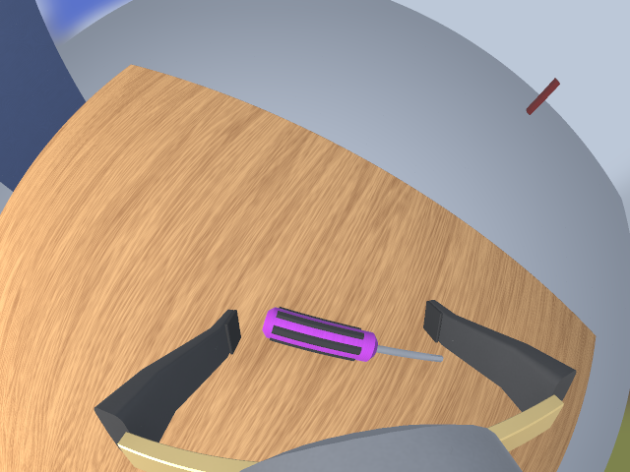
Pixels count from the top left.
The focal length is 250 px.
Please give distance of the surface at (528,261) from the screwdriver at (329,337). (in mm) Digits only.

1710

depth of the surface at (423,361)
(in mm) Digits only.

141

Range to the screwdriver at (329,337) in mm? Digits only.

122

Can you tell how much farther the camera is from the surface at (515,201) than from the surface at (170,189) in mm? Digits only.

1191

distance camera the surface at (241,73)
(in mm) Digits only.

1352

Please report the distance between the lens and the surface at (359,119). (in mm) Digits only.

1327

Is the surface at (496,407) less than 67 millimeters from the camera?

No.

